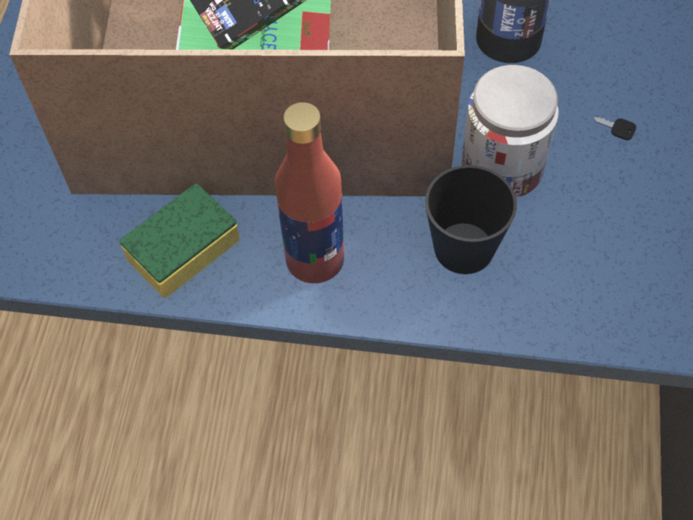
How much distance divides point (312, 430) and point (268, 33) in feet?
2.723

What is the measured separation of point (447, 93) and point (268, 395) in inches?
37.49

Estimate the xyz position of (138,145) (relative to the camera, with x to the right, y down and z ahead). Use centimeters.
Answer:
(-20.6, -11.3, 103.1)

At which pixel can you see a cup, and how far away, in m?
(468, 215), 1.065 m

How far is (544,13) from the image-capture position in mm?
1138

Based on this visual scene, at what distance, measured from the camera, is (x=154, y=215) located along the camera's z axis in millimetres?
1047

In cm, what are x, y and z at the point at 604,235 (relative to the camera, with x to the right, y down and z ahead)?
(26.5, -2.5, 106.9)

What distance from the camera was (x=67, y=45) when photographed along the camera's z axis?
1069 mm

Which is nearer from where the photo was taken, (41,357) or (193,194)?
(193,194)

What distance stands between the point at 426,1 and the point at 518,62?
137mm

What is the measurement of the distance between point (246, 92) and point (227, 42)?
0.358 feet

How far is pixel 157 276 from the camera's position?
1.011 metres

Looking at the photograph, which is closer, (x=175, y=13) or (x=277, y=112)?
(x=277, y=112)

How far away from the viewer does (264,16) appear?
1.033m

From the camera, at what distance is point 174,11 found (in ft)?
4.047

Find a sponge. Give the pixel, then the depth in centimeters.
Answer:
[180, 240], 103.2 centimeters

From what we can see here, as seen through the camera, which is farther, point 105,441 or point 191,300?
point 105,441

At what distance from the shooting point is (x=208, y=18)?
1.039 metres

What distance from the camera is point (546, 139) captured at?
1018 mm
